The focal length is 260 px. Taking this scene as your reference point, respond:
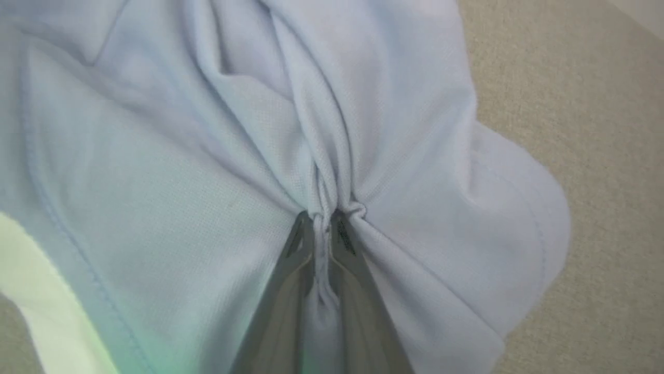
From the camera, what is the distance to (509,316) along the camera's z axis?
3.67 inches

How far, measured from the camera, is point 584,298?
5.14 inches

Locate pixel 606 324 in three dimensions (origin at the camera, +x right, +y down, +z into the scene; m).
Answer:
(0.151, 0.078, 0.129)

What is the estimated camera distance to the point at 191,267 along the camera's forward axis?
0.094 metres

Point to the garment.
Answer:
(155, 182)

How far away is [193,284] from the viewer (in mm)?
93

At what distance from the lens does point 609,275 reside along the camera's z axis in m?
0.135

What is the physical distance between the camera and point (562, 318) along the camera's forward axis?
0.126m

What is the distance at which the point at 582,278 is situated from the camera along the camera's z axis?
133mm

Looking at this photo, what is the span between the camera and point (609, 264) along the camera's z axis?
13.7cm
